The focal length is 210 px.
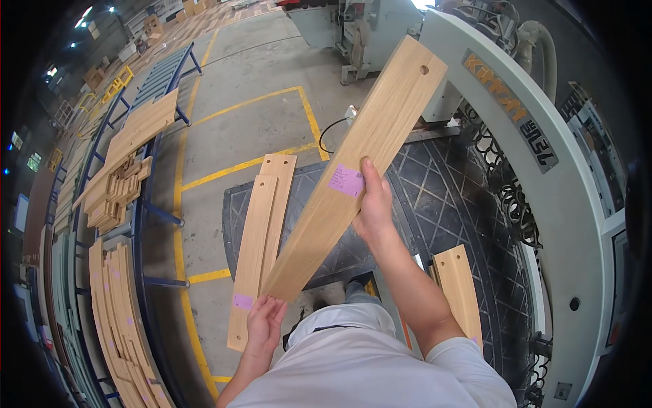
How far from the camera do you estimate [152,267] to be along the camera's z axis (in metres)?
1.445

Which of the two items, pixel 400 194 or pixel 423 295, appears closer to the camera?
pixel 423 295

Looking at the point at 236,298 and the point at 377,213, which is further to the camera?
the point at 236,298

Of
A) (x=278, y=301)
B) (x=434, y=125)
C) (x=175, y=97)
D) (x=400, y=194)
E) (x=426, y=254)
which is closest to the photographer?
(x=278, y=301)

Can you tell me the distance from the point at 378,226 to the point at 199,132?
2184mm

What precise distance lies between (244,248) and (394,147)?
50.0 cm

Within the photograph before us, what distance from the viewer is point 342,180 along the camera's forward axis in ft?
0.993

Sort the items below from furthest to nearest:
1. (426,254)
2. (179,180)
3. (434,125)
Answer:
(179,180)
(434,125)
(426,254)

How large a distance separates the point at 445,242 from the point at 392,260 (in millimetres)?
413

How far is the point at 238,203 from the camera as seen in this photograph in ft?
2.222

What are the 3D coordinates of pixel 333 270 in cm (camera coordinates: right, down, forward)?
(3.1, 18.3, 58.8)

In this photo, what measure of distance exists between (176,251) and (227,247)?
4.009 feet

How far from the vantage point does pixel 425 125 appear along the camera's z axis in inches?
30.50

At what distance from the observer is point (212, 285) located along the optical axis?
4.295 ft

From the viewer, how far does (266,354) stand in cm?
33.1

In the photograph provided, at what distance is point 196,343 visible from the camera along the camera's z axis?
3.762ft

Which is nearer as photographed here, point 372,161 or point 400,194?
point 372,161

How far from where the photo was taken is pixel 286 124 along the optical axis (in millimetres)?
1796

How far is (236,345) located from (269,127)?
173.2 cm

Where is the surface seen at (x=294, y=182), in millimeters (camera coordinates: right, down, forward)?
(-94, -83, 687)

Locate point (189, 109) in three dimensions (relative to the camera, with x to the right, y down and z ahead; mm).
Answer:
(-1668, -1221, 1983)

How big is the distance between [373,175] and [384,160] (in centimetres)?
3.3

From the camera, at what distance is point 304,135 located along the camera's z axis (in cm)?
175.8
